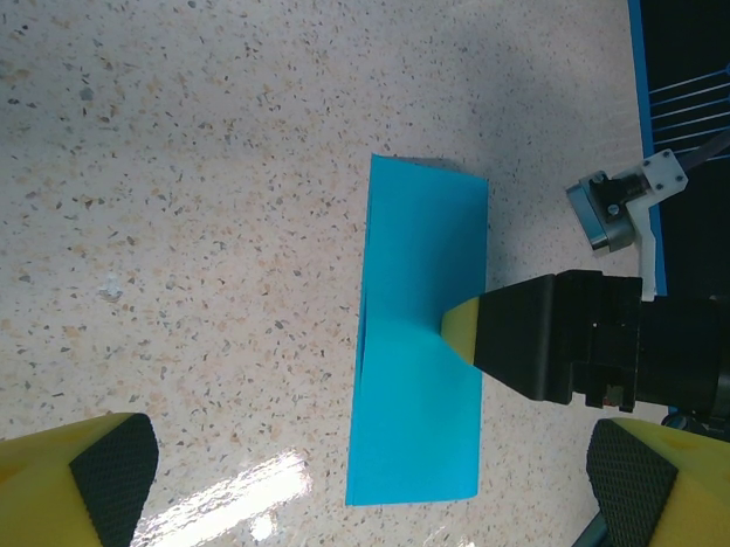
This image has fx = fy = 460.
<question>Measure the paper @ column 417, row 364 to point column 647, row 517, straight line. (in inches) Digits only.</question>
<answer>7</answer>
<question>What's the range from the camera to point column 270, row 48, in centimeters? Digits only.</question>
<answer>22</answer>
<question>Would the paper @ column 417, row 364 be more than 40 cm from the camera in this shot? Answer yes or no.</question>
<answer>No.</answer>
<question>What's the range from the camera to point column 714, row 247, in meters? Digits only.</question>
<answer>0.62</answer>
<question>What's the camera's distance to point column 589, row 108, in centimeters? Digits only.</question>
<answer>48</answer>
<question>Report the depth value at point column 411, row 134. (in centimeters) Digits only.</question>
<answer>28</answer>
